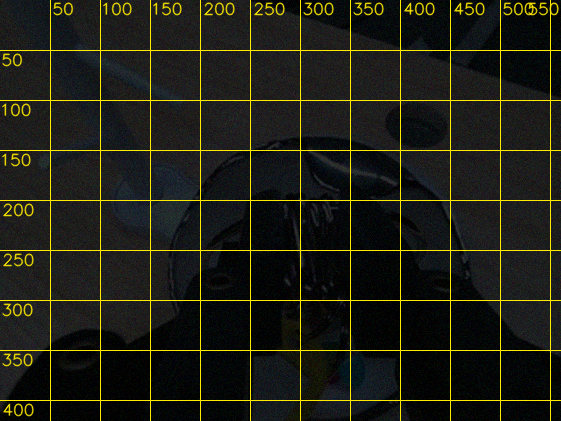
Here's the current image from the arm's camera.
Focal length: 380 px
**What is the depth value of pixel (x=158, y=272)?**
about 27 centimeters

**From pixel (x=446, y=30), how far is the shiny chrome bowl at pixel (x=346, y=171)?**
about 145 centimeters

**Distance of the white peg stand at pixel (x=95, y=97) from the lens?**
about 20 centimeters

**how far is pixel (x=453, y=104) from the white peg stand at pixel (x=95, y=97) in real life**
about 28 centimeters

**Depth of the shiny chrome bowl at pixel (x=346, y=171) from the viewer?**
about 16 centimeters

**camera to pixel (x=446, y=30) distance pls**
about 135 centimeters

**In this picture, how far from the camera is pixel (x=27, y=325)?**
about 25 centimeters

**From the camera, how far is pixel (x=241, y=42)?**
about 39 centimeters

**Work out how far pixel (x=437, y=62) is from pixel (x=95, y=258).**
about 34 centimeters

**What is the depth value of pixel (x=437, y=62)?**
about 35 centimeters

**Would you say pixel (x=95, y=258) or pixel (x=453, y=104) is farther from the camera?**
pixel (x=453, y=104)

